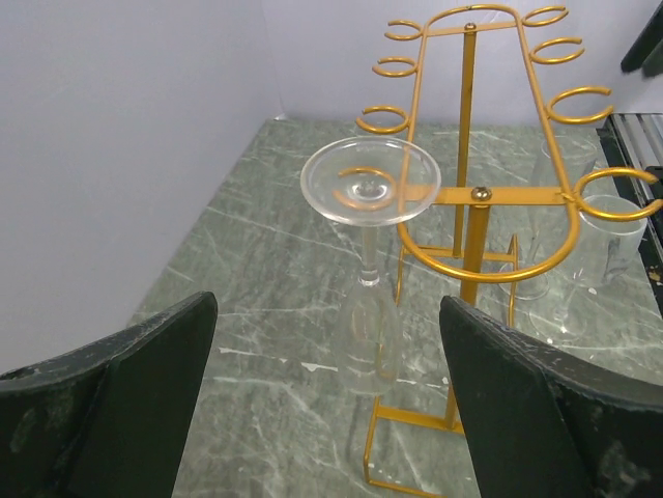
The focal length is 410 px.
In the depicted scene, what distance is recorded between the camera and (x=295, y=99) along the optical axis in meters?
0.967

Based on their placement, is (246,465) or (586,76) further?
(586,76)

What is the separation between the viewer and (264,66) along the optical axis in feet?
2.928

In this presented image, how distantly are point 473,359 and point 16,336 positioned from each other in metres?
0.500

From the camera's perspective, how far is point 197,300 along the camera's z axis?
137 millimetres

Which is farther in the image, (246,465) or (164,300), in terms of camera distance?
(164,300)

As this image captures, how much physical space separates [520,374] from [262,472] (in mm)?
415

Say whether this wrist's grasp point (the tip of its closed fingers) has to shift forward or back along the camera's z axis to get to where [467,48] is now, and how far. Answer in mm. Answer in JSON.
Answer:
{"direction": "forward", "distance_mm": 205}

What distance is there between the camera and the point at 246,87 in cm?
84.1

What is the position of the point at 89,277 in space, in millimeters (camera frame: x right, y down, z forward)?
(-311, 33, 519)

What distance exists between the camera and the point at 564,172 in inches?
7.74

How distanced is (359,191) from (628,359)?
0.451 metres

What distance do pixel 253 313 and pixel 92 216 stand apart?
0.244 meters

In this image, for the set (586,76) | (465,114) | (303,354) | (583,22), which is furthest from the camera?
(586,76)

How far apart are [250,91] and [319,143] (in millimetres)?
183

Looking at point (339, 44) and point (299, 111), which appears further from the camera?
point (299, 111)

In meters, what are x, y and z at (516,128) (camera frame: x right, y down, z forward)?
(0.381, -0.253, 0.826)

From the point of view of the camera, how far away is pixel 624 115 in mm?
809

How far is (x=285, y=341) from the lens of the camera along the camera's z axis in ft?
1.766

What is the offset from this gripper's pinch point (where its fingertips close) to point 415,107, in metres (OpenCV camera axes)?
(0.055, -0.114, 0.118)

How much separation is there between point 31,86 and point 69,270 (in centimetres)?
20.8

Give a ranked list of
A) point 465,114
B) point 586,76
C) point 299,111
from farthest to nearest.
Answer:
point 299,111 → point 586,76 → point 465,114

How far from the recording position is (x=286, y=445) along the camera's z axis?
446 mm

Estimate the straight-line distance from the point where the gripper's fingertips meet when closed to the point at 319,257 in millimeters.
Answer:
487

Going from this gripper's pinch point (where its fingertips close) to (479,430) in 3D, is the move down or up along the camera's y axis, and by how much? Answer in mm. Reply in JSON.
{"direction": "down", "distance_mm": 30}

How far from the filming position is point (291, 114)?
3.282 feet

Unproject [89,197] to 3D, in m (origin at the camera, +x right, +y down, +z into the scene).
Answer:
(-0.303, -0.068, 0.507)
